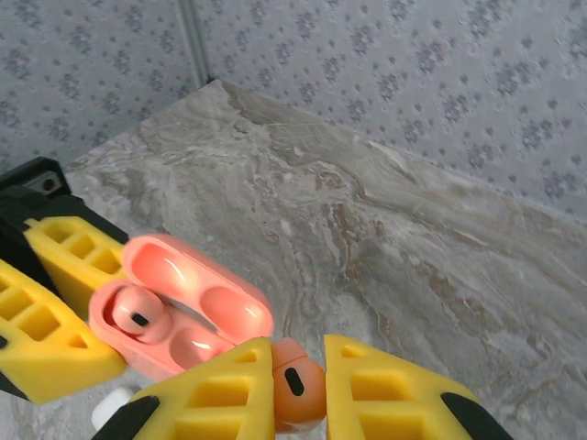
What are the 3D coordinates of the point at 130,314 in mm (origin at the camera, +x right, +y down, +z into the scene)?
(-50, 29, 108)

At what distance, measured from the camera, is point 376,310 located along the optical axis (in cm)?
44.0

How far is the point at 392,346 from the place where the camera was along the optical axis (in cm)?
41.0

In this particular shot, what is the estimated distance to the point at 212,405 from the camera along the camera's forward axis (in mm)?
73

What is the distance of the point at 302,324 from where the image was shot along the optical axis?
1.424 ft

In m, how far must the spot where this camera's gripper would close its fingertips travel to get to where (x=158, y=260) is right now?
0.059

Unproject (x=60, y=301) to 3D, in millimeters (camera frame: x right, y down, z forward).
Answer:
(-80, 28, 121)

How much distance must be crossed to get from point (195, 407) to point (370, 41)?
61.0cm

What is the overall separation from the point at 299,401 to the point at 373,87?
0.614 m

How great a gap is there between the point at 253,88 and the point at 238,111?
0.102m

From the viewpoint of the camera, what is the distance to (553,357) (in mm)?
390

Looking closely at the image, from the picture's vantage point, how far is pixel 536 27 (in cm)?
42.4

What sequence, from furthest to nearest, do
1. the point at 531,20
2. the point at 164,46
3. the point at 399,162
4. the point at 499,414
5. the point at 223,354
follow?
the point at 164,46 → the point at 399,162 → the point at 531,20 → the point at 499,414 → the point at 223,354

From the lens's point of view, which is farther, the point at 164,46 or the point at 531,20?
the point at 164,46

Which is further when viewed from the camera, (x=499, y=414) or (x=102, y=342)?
(x=499, y=414)

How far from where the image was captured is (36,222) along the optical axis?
0.139m

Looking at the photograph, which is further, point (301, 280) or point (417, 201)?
point (417, 201)

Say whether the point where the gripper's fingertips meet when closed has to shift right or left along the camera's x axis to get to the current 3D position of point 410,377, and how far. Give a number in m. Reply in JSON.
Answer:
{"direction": "right", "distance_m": 0.022}

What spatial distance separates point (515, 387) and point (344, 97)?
20.53 inches

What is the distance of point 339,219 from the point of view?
21.24 inches

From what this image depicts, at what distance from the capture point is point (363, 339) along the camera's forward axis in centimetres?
41.7

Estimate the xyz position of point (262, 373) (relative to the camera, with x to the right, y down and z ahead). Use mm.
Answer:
(-7, 31, 72)

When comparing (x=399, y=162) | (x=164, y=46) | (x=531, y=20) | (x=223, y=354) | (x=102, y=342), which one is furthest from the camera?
(x=164, y=46)

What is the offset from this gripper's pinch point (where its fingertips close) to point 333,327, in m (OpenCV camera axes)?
(0.045, 0.094, 0.335)

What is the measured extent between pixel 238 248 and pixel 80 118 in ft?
1.564

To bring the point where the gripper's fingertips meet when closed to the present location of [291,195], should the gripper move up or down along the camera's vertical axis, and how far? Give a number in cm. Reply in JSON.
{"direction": "up", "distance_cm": 7.4}

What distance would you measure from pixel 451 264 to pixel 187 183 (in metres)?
0.434
